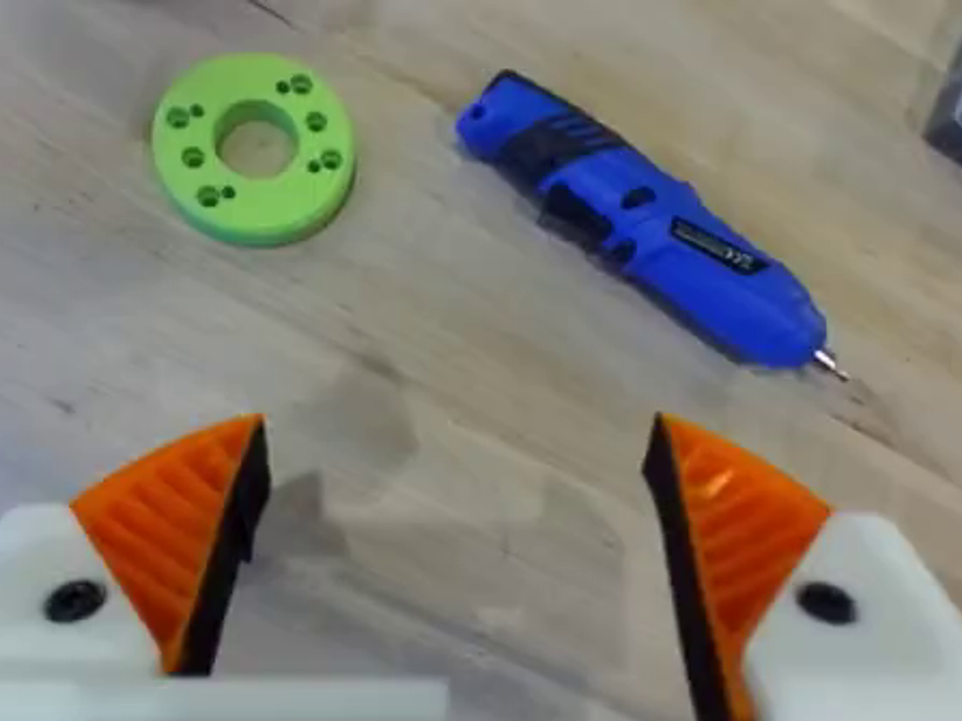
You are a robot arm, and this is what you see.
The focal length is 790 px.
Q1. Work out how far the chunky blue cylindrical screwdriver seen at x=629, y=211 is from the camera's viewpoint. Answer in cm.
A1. 36.6 centimetres.

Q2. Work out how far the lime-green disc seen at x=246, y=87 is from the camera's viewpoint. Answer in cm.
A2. 35.8 centimetres.

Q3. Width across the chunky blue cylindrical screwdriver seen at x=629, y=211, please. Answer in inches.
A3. 2.1 inches.

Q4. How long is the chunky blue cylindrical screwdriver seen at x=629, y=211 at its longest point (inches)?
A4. 9.1 inches.

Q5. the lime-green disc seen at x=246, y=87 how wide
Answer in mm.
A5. 88 millimetres.

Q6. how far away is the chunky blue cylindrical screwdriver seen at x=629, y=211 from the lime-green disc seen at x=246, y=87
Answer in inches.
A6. 7.3 inches.

